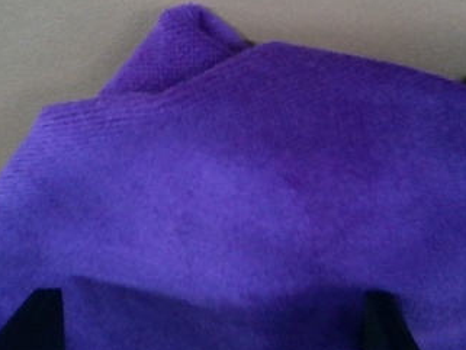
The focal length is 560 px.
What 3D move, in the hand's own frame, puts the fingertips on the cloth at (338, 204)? 1.2in right, 1.6in up, 1.2in back
